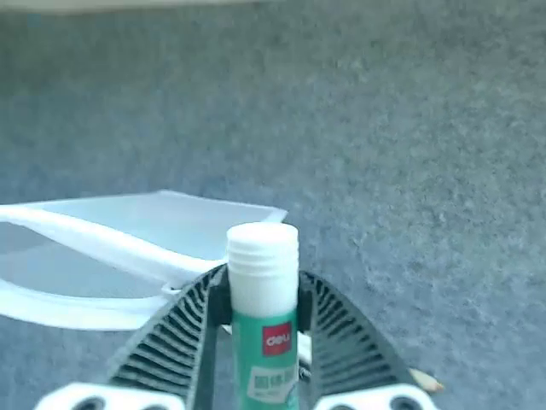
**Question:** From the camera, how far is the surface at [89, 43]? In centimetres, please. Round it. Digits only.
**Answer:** 54

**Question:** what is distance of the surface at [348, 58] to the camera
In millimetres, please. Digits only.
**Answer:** 396

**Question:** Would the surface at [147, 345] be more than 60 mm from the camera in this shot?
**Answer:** yes

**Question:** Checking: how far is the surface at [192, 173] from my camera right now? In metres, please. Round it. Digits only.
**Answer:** 0.40

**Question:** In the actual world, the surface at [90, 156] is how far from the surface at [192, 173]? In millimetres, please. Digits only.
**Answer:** 143

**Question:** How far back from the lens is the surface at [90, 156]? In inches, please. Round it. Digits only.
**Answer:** 18

